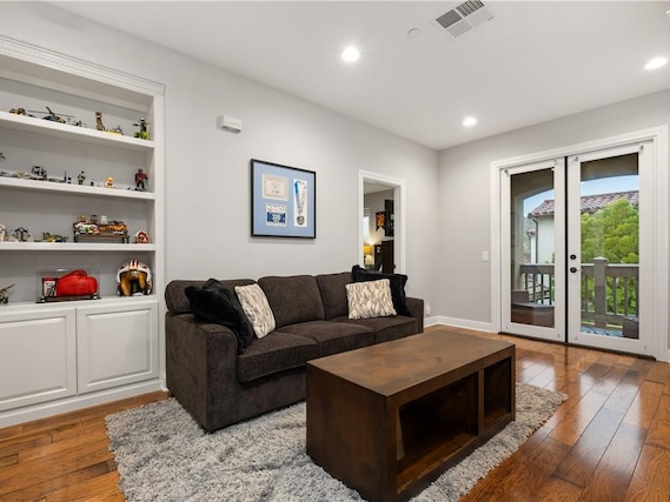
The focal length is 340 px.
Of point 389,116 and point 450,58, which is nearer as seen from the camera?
point 450,58

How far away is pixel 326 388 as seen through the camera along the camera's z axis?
1.66 metres

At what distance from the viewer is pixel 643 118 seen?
3.69m

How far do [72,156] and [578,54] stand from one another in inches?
162

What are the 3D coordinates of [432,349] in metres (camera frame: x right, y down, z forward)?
(0.59, 0.60, 2.12)

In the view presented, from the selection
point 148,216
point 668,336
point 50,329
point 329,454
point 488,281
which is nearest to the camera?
point 329,454

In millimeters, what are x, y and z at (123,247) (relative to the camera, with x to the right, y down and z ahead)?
(-1579, -26, 2516)

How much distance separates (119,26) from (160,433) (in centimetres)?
284

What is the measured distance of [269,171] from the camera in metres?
3.39

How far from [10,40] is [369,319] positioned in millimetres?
3290

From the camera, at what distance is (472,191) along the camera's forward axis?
5.04m

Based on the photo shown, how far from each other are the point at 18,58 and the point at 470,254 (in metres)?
5.09

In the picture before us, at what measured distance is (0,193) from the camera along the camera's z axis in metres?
2.27

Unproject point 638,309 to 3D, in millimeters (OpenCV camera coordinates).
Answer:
(3218, 625, 3751)

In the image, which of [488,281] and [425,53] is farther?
[488,281]

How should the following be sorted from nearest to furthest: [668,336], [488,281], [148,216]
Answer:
[148,216]
[668,336]
[488,281]

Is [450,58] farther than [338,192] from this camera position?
No

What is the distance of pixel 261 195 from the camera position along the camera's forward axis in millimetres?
3334

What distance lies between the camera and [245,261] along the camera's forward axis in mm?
3240

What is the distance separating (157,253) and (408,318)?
90.6 inches

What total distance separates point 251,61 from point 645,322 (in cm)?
470

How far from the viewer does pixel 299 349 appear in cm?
236

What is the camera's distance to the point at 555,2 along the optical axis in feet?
7.65
